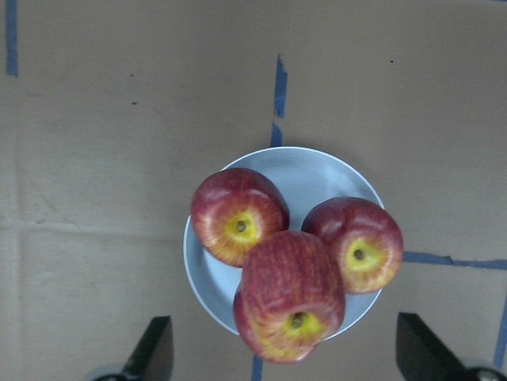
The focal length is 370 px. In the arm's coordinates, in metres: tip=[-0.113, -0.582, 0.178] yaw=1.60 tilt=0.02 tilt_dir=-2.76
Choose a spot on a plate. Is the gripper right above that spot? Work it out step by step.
Plate: pixel (309, 176)
Spot straight below the gripper: (276, 282)
Offset right in the picture ~ 0.036 m
Offset up in the picture ~ 0.057 m
Picture right, in the arm's axes = (cos(yaw), sin(yaw)) = (cos(1.60), sin(1.60)) = (-0.029, 1.000)
Picture up, in the arm's axes = (-sin(yaw), cos(yaw)) = (-1.000, -0.029)
Move = offset right * picture right + offset up * picture up = 0.036 * (-0.029, 1.000) + 0.057 * (-1.000, -0.029) = (-0.058, 0.034) m
Goal = tip + move = (-0.113, -0.582) + (-0.058, 0.034) = (-0.171, -0.548) m
Distance to move = sqrt((-0.058)**2 + 0.034**2) = 0.067 m
Lined up (within 0.02 m)? 0.067 >= 0.02, so no
